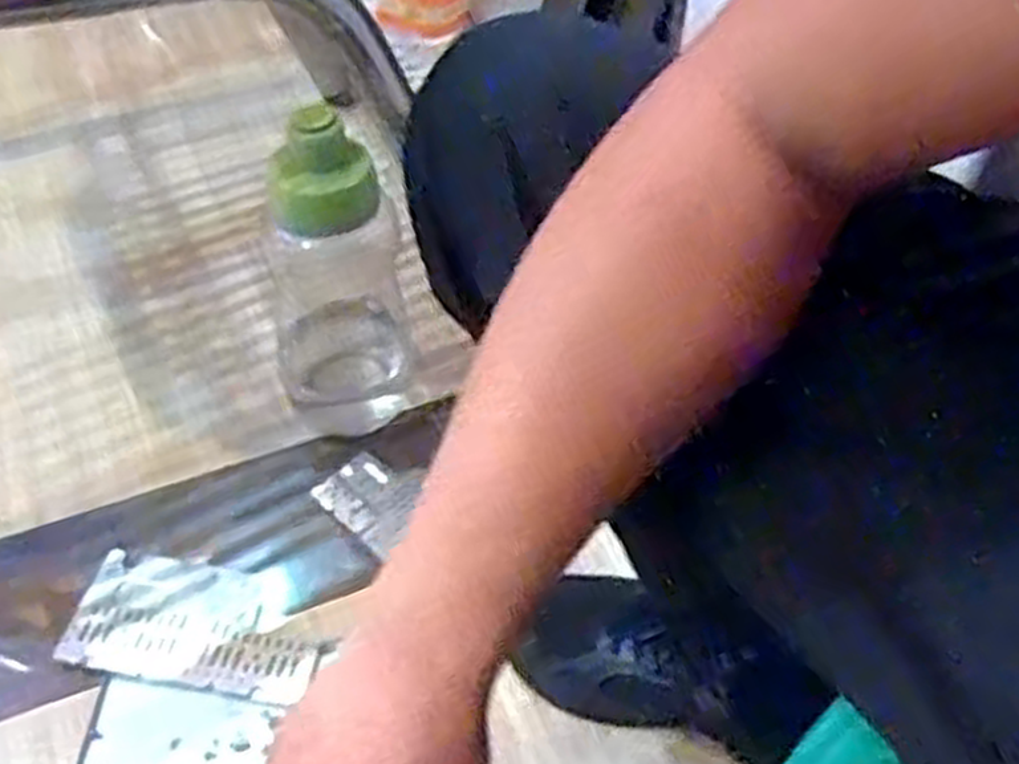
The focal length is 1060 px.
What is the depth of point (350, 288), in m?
0.767
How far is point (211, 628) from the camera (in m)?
0.755
